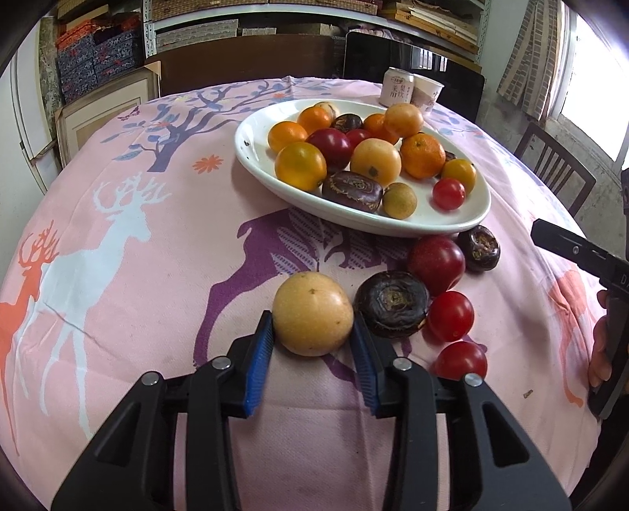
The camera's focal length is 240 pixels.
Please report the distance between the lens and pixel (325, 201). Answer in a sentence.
Measured from the camera, pixel (325, 201) is 134 mm away.

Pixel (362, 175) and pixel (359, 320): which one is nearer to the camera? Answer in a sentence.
Between pixel (362, 175) and pixel (359, 320), the one closer to the camera is pixel (359, 320).

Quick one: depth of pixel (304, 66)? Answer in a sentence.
Pixel (304, 66) sits 882 mm from the camera.

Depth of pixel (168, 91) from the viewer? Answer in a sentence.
The z-distance from the camera to pixel (168, 91) is 771 mm.

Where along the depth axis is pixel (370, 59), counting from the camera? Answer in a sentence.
Looking through the camera, pixel (370, 59) is about 2049 mm away.

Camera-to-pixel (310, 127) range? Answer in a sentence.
Pixel (310, 127) is at a depth of 232 mm.

